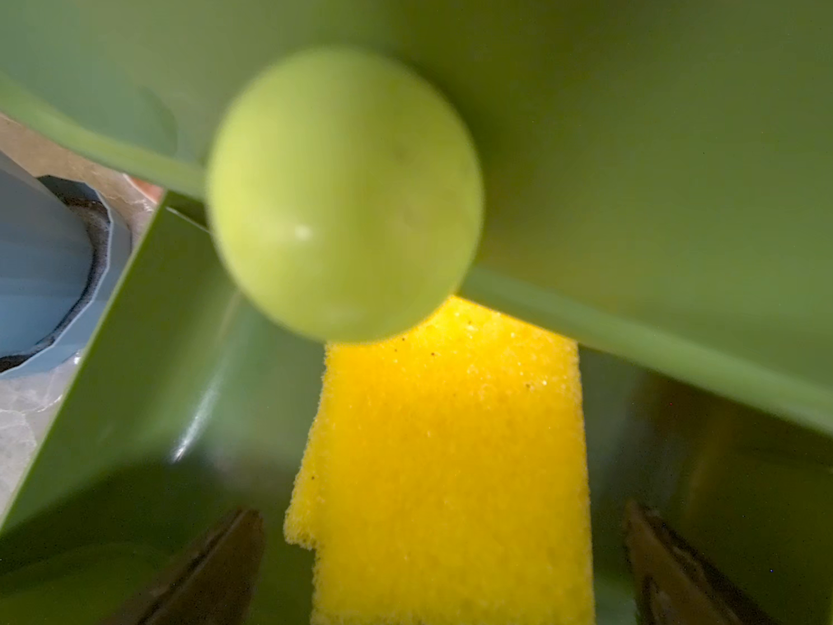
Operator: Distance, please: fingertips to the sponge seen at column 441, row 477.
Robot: The gap is 1.2 cm.
